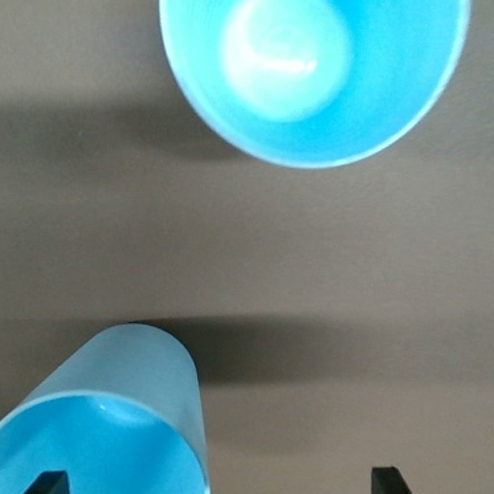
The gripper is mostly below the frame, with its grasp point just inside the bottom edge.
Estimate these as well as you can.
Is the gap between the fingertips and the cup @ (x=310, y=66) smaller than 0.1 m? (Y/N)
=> N
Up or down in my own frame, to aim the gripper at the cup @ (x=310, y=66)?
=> up
